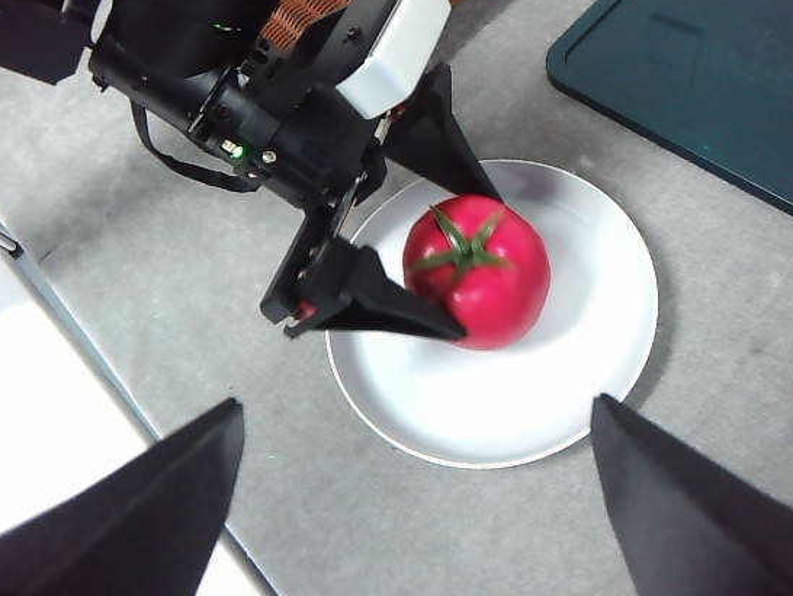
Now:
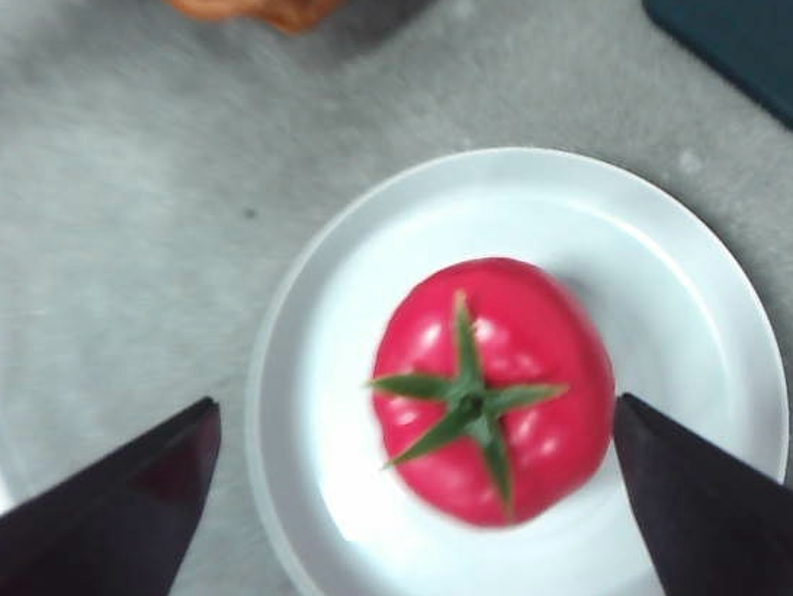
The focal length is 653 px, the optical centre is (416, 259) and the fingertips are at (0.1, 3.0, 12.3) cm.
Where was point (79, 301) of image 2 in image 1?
[187, 303]
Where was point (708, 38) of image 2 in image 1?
[589, 91]
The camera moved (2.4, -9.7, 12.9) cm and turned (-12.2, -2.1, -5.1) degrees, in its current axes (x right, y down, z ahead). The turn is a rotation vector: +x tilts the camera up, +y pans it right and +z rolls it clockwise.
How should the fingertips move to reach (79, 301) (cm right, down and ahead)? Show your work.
Match in image 1: (187, 303)
Lens distortion: small
Without the rotation = (187, 303) rotated by (12.2, 2.1, 5.1) degrees = (214, 144)
Shift in y = 144 - 301 = -157 px
Pixels from centre = 144 - 259 = -115 px
Depth = (focal length * move down - pixels from centre * move ahead) / shift = (653 * (-9.7) - (-115) * 12.9) / (-157) = (-6334.1 - (-1483.5)) / (-157) = -4850.6 / (-157) = 30.9 cm
Right of the camera = (x - centre x) * depth / focal length = (79 - 416) * 30.9 / 653 = -15.9 cm
Down from the camera = (y - centre y) * depth / focal length = (301 - 259) * 30.9 / 653 = 2.0 cm
Offset = (right, down, depth) - fingertips = (-15.9, 2.0, 30.9) - (0.1, 3.0, 12.3) = (-16.0, -1.0, 18.6) cm
Between the fingers? no
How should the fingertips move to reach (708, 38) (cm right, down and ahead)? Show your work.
Match in image 1: (589, 91)
Lens distortion: small
Without the rotation = (589, 91) rotated by (12.2, 2.1, 5.1) degrees = (652, -52)
Shift in y = -52 - 38 = -90 px
Pixels from centre = -52 - 259 = -311 px
Depth = (focal length * move down - pixels from centre * move ahead) / shift = (653 * (-9.7) - (-311) * 12.9) / (-90) = (-6334.1 - (-4011.9)) / (-90) = -2322.2 / (-90) = 25.8 cm
Right of the camera = (x - centre x) * depth / focal length = (708 - 416) * 25.8 / 653 = 11.5 cm
Down from the camera = (y - centre y) * depth / focal length = (38 - 259) * 25.8 / 653 = -8.7 cm
Offset = (right, down, depth) - fingertips = (11.5, -8.7, 25.8) - (0.1, 3.0, 12.3) = (11.4, -11.7, 13.5) cm
Between the fingers? no
